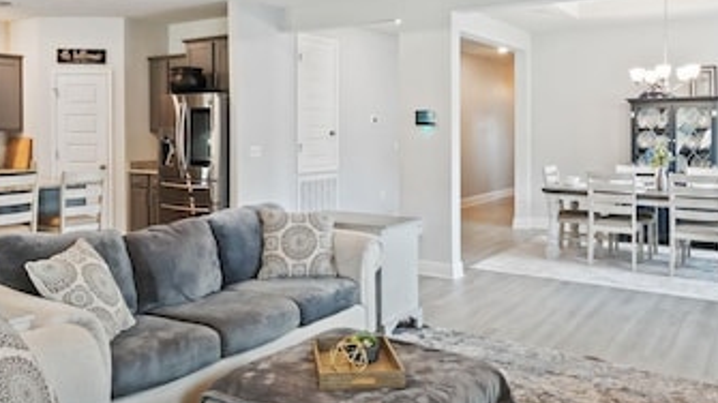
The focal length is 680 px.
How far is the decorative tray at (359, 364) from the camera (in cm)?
239.5
